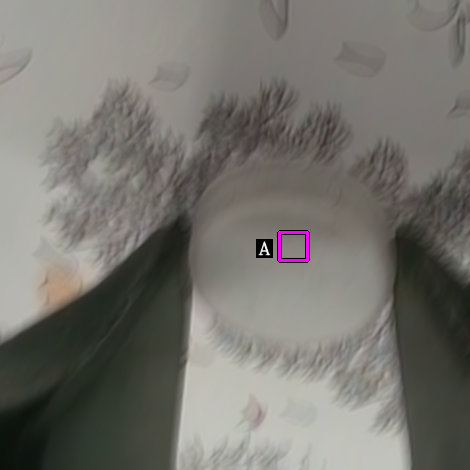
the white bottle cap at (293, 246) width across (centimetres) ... 3.6
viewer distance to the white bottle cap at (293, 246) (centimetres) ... 13.5
